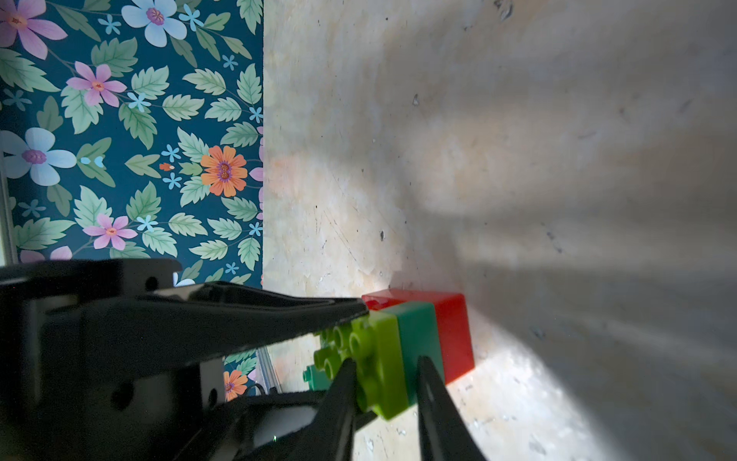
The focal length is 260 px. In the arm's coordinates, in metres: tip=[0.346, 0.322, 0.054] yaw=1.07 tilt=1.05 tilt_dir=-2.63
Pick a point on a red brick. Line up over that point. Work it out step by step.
Red brick: at (453, 319)
Spot straight below the gripper: (382, 371)
Offset right in the image ~ 0.005 m
Offset up in the image ~ 0.013 m
Image right, in the arm's axes = (cos(yaw), sin(yaw)) = (cos(1.07), sin(1.07)) = (0.480, 0.877)
Image up, in the arm's axes = (-sin(yaw), cos(yaw)) = (-0.877, 0.480)
Move = offset right * image right + offset up * image up = 0.005 * (0.480, 0.877) + 0.013 * (-0.877, 0.480) = (-0.009, 0.011) m
Goal = tip + move = (0.346, 0.322) + (-0.009, 0.011) = (0.337, 0.333) m
Distance to move = sqrt((-0.009)**2 + 0.011**2) = 0.014 m
Lined up before the move (within 0.02 m)? 0.014 < 0.02, so yes
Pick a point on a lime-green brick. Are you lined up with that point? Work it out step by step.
Lime-green brick: at (379, 372)
Spot straight below the gripper: (382, 371)
Offset right in the image ~ 0.005 m
Offset up in the image ~ 0.003 m
Image right, in the arm's axes = (cos(yaw), sin(yaw)) = (cos(1.07), sin(1.07)) = (0.480, 0.877)
Image up, in the arm's axes = (-sin(yaw), cos(yaw)) = (-0.877, 0.480)
Move = offset right * image right + offset up * image up = 0.005 * (0.480, 0.877) + 0.003 * (-0.877, 0.480) = (0.000, 0.006) m
Goal = tip + move = (0.346, 0.322) + (0.000, 0.006) = (0.346, 0.328) m
Distance to move = sqrt(0.000**2 + 0.006**2) = 0.006 m
Lined up (within 0.02 m)? 0.006 < 0.02, so yes
